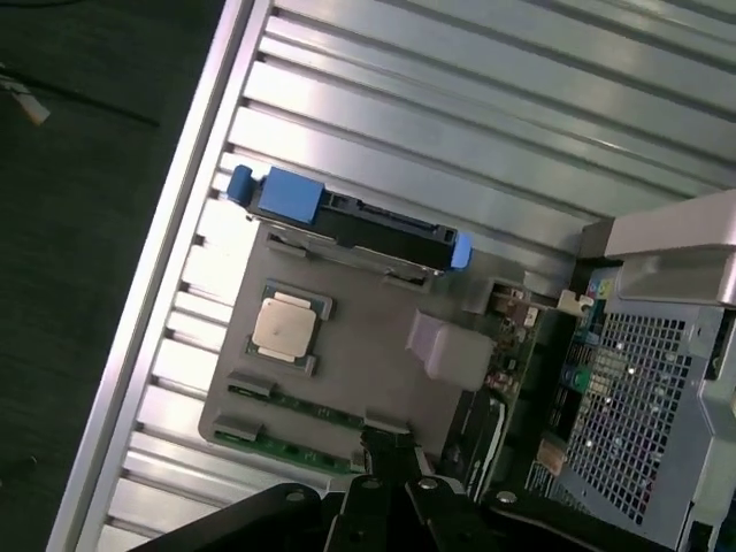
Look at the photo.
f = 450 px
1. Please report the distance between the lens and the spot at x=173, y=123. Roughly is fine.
121 cm
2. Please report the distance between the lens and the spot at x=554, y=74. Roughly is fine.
38 cm
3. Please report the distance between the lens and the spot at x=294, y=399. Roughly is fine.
36 cm
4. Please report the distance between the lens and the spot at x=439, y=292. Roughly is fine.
37 cm
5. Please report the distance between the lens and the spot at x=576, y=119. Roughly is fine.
38 cm
